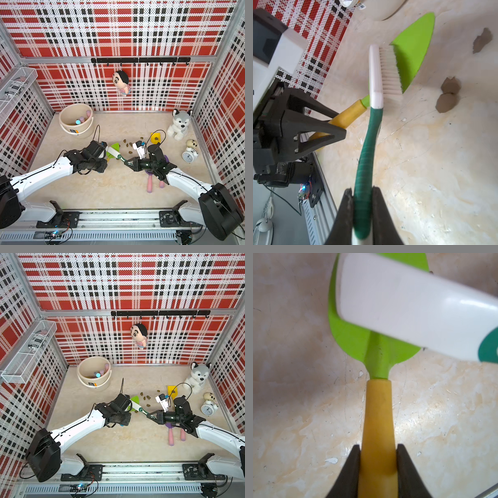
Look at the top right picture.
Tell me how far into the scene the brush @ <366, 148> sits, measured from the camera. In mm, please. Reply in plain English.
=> About 100 millimetres from the camera.
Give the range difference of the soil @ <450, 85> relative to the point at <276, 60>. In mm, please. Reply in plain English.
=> Something like 99 millimetres.
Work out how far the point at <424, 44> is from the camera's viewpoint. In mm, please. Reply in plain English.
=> Somewhere near 144 millimetres.
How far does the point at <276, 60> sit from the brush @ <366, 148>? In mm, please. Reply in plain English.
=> I'd say 108 millimetres.
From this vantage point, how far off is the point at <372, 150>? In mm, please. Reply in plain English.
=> I'd estimate 100 millimetres.
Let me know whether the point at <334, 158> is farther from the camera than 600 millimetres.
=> no
